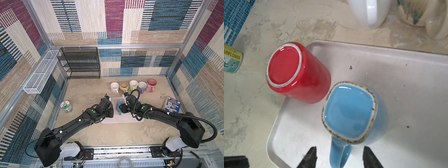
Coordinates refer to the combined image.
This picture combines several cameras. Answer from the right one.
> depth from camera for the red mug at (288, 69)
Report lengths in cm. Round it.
17
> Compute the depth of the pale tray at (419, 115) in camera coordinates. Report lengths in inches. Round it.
7
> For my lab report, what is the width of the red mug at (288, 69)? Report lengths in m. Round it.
0.08
